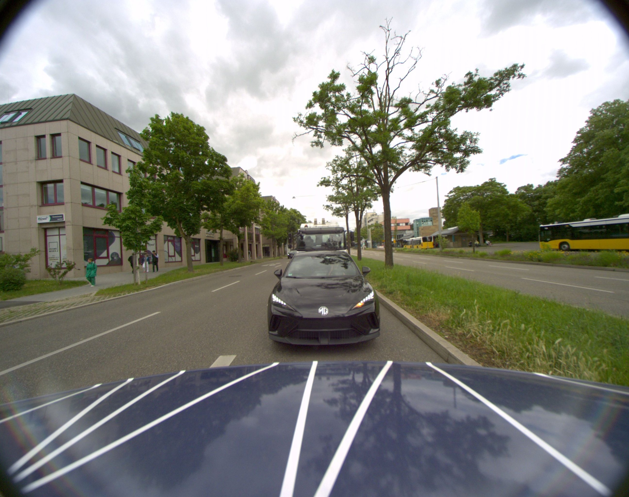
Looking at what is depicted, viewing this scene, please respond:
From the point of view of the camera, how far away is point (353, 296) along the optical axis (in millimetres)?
3444

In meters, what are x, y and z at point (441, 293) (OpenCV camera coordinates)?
(3.52, 1.17, 6.19)

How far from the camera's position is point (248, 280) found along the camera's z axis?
12968mm

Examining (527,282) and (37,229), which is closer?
(527,282)

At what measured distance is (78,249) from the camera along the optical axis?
15.6m

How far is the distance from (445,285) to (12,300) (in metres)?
17.3

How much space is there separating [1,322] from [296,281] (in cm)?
842

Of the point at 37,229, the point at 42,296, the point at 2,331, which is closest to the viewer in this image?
the point at 2,331

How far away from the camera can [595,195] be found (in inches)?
898

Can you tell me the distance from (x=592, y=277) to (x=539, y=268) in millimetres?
4055

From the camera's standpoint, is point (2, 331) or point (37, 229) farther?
point (37, 229)

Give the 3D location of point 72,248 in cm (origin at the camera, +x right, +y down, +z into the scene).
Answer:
(-1690, -17, 1533)

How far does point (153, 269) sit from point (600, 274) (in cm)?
2794

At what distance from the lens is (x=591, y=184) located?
24719mm

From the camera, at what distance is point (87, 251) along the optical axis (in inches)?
651

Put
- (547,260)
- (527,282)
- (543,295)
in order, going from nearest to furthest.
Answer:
(543,295)
(527,282)
(547,260)

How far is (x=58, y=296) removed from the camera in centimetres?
1039

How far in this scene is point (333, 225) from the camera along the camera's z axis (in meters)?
11.9

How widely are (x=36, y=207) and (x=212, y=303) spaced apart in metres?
18.8

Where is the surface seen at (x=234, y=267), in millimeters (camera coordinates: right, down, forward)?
(-7454, 1526, 20330)

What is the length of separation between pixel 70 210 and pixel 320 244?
59.2 feet

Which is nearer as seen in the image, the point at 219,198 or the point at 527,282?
the point at 527,282

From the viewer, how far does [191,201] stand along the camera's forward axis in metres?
18.5
